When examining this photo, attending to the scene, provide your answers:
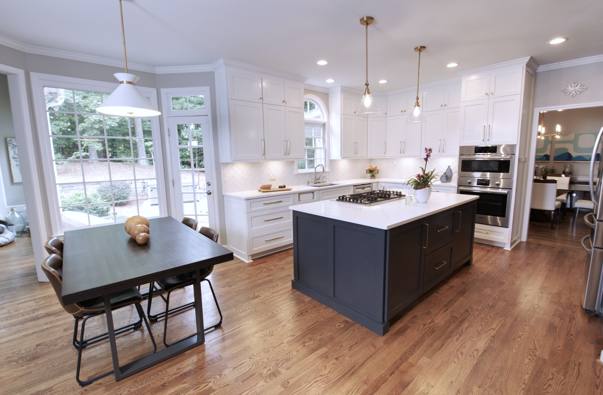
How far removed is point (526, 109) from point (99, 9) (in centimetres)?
526

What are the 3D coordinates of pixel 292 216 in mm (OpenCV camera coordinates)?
(-89, 198, 2787)

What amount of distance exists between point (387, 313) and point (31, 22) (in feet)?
13.2

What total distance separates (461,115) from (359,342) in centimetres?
388

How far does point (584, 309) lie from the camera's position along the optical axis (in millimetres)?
2430

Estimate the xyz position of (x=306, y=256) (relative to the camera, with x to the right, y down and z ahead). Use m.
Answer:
(0.05, 0.60, 2.76)

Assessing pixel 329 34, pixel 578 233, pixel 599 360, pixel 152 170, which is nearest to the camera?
pixel 599 360

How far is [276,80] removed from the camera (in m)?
4.09

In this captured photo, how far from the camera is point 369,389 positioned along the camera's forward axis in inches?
66.3

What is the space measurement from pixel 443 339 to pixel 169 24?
12.0ft

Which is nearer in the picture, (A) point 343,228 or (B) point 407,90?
(A) point 343,228

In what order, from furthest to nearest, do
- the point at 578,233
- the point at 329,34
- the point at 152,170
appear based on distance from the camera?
the point at 578,233 > the point at 152,170 > the point at 329,34

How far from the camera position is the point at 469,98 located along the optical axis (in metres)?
4.19

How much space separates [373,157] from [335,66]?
2.42 m

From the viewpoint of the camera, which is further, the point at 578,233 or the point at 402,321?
the point at 578,233

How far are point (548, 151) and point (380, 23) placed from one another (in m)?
6.66

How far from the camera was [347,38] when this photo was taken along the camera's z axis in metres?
2.92

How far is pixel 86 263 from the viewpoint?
1.80 m

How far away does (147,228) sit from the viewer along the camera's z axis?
225 centimetres

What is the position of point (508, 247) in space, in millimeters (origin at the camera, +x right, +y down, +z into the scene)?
(3103, 755, 4062)

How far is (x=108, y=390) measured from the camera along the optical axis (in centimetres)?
170

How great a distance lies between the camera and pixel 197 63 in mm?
3680

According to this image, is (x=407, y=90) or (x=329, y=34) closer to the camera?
(x=329, y=34)
